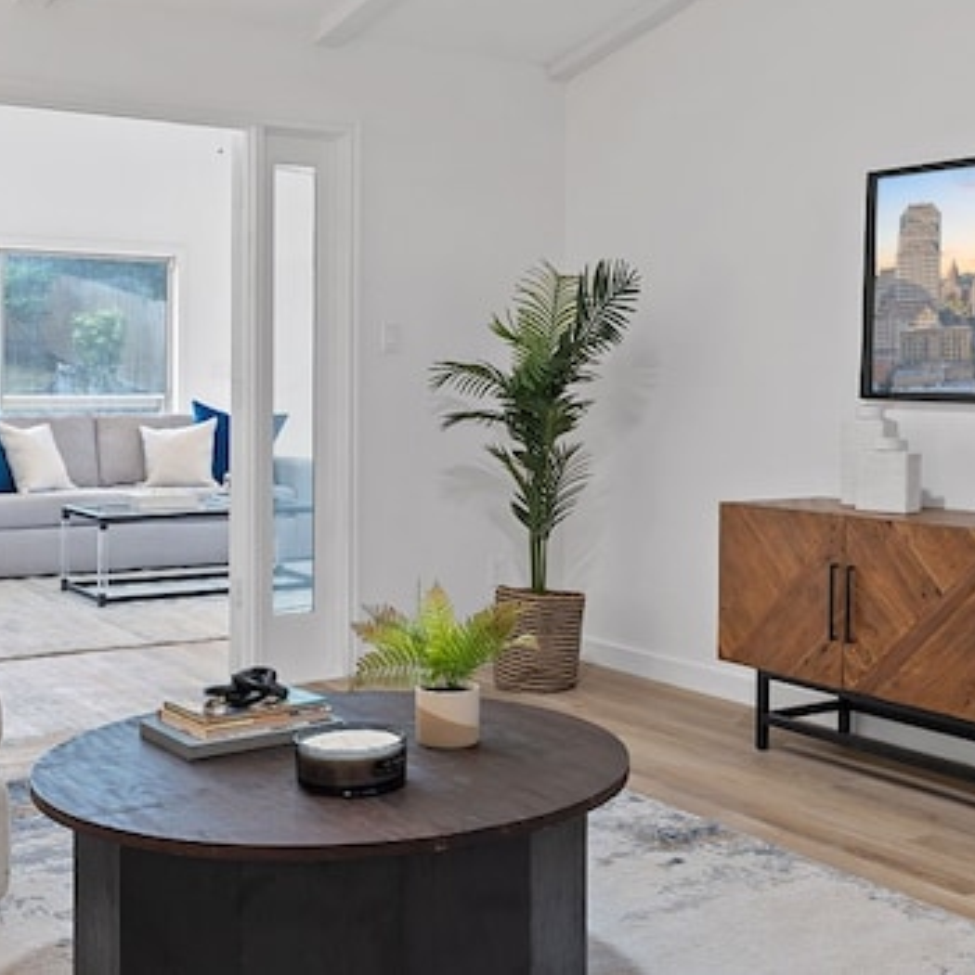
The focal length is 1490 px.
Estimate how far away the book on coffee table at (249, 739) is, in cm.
271.7
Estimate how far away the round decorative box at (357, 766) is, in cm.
248.2
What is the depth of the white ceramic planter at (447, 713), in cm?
277.0
